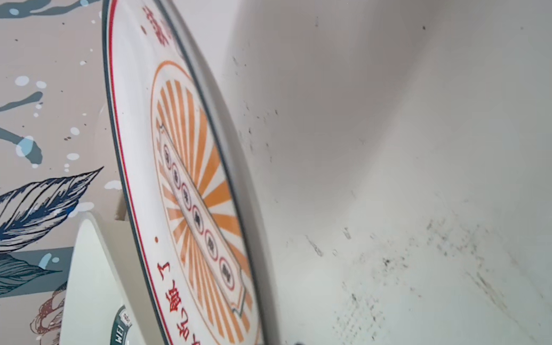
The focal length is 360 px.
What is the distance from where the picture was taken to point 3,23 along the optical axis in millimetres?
413

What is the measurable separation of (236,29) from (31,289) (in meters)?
0.537

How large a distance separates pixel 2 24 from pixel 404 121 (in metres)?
0.460

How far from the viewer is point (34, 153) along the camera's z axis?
50.3 centimetres

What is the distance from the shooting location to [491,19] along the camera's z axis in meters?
0.183

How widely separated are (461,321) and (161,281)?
0.539 ft

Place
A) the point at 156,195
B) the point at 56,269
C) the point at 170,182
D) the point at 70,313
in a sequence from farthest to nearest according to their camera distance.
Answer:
the point at 56,269 > the point at 70,313 > the point at 156,195 > the point at 170,182

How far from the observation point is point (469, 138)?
0.191 metres

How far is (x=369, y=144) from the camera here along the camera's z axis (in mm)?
238

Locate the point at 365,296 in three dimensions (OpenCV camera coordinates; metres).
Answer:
(0.058, 0.075, 0.238)

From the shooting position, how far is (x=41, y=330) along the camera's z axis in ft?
2.128

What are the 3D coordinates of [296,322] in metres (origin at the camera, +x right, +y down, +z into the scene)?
(0.016, 0.108, 0.283)

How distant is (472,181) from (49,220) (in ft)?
1.933

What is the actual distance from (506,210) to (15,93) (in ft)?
1.759

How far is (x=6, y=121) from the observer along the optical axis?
46.5cm

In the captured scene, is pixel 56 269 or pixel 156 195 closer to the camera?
pixel 156 195

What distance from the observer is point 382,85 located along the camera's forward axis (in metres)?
0.232

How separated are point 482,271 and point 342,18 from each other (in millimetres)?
178

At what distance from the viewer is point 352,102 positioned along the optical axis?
25.0cm

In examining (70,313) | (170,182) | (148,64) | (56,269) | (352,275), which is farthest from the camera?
(56,269)

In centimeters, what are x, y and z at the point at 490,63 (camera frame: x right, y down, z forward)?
(11.1, -5.3, 18.3)

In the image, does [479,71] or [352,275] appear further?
[352,275]
